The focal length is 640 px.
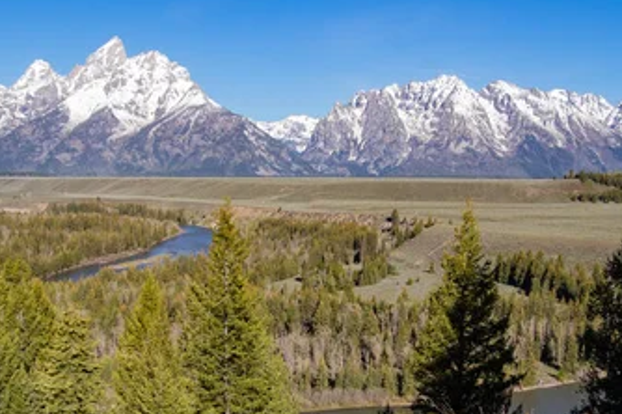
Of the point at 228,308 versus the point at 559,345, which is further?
the point at 559,345

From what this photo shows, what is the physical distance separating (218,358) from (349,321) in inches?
2152

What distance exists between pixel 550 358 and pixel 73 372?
61976 mm

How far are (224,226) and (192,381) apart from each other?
5283mm

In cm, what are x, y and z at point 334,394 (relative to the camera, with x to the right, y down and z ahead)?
(228, 1805, 6129)

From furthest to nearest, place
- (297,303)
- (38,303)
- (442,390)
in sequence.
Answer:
1. (297,303)
2. (38,303)
3. (442,390)

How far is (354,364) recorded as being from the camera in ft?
209

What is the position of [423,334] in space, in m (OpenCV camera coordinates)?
(3.27, 3.71, 18.41)

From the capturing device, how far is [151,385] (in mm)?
20405

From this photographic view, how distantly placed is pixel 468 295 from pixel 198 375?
26.3ft

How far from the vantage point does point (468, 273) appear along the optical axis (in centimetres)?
1777

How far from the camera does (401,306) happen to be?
245ft

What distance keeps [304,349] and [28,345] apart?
4570 cm

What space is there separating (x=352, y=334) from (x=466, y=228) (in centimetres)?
5245

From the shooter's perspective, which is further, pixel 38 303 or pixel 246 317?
pixel 38 303

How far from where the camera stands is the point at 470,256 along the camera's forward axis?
18216mm

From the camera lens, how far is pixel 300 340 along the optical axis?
69.5m

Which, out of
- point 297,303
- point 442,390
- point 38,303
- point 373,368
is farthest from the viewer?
point 297,303

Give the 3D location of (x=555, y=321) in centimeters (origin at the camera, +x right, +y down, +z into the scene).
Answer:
(2766, 1298, 7134)

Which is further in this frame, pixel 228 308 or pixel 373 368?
pixel 373 368

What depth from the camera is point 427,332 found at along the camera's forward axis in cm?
1756

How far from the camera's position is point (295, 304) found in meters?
77.0

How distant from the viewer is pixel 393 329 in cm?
7228
